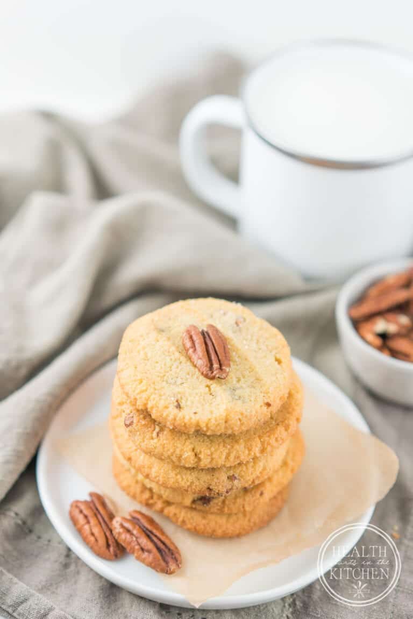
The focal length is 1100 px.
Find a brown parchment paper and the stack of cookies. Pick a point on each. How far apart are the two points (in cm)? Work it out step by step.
Brown parchment paper: at (299, 523), depth ~ 44.6 cm
Stack of cookies: at (207, 417), depth ~ 40.4 cm
Offset in the image plane ~ 6.0 cm
Depth offset = 44.6 - 40.4 = 4.2 cm
Total distance = sqrt(offset in the image plane**2 + depth offset**2) = sqrt(6.0**2 + 4.2**2) = 7.3 cm
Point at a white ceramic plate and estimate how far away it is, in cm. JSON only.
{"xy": [128, 567], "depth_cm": 42.5}
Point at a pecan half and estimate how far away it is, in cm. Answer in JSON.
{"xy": [147, 541], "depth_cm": 42.7}
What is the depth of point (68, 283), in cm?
53.9
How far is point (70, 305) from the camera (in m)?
0.529
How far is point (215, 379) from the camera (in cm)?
41.6
